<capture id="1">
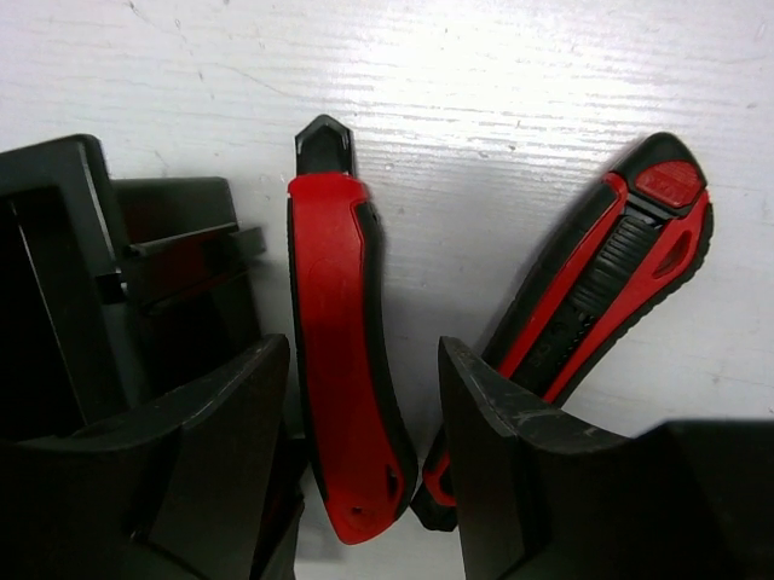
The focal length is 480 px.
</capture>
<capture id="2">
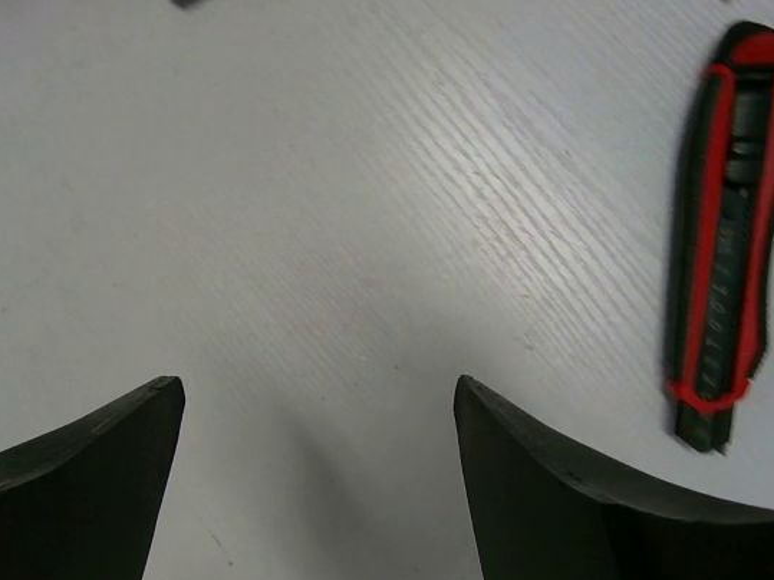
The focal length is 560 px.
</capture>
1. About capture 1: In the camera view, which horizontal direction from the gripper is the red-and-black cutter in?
right
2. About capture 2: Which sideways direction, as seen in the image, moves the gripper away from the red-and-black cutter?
left
